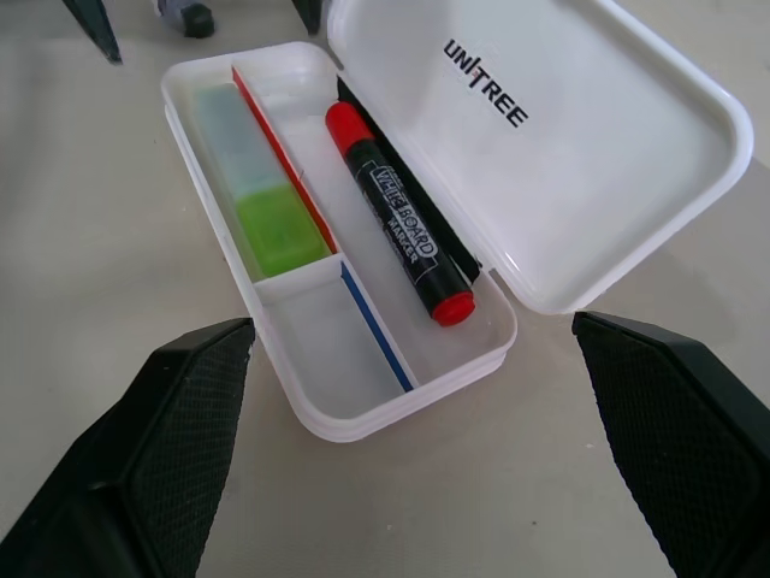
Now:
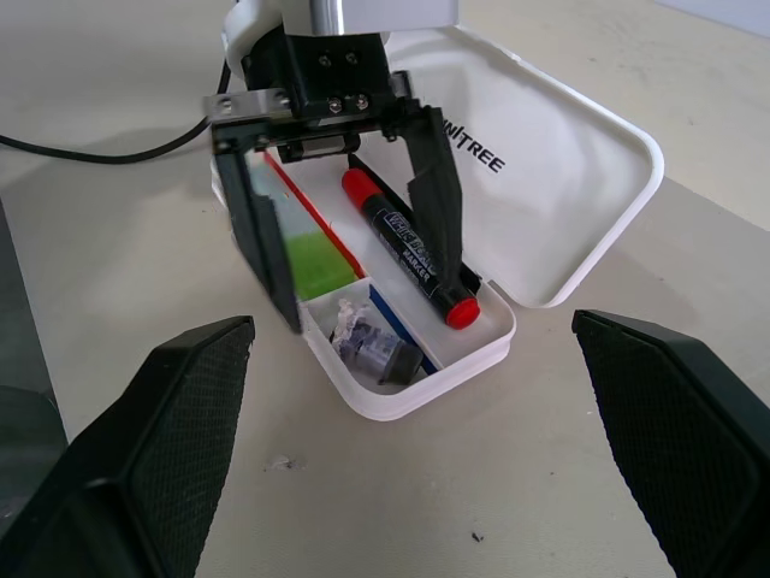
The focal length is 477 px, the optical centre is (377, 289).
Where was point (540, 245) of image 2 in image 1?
[562, 233]
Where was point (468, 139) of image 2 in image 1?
[484, 76]
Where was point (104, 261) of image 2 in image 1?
[26, 206]
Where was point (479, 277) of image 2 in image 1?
[479, 264]
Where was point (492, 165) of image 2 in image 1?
[511, 117]
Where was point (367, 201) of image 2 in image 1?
[353, 148]
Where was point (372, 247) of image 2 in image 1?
[351, 211]
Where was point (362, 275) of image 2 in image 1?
[334, 249]
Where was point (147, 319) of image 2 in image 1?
[70, 286]
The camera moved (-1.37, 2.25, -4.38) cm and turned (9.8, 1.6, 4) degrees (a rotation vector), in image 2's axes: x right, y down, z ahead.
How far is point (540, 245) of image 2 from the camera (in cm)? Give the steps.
In image 1: (562, 233)
Lens distortion: small
With the camera's turn undone = (562, 233) rotated by (-9.8, -1.6, -4) degrees = (544, 303)
Parallax in y = 303 − 245 = 58 px
Pixels from centre = 303 − 289 = 14 px
Depth = (focal length × move down − pixels from centre × move ahead) ÷ parallax = (477 × 2.25 − 14 × (-4.38)) ÷ 58 = (1073.25 − (-61.32)) ÷ 58 = 1134.57 ÷ 58 = 19.6 cm
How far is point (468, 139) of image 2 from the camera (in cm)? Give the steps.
In image 1: (484, 76)
Lens distortion: small
With the camera's turn undone = (484, 76) rotated by (-9.8, -1.6, -4) degrees = (453, 163)
Parallax in y = 163 − 139 = 24 px
Pixels from centre = 163 − 289 = -126 px
Depth = (focal length × move down − pixels from centre × move ahead) ÷ parallax = (477 × 2.25 − (-126) × (-4.38)) ÷ 24 = (1073.25 − 551.88) ÷ 24 = 521.37 ÷ 24 = 21.7 cm
